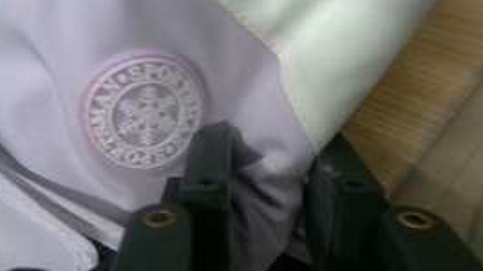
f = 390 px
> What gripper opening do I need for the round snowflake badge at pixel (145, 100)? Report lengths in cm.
Approximately 2.8 cm.
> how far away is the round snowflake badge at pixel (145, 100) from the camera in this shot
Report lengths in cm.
Approximately 9.1 cm.
